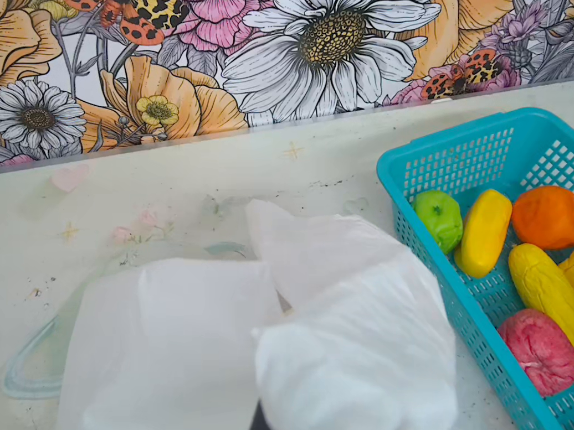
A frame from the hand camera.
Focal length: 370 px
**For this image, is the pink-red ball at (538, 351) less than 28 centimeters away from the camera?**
No

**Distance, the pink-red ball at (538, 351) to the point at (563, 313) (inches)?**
Around 2.8 inches

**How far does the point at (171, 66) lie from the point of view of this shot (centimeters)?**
Around 52.1 centimeters

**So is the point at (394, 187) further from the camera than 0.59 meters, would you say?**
No

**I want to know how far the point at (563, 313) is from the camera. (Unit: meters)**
Around 0.398 meters

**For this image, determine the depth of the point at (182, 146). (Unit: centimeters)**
Around 59.3 centimeters

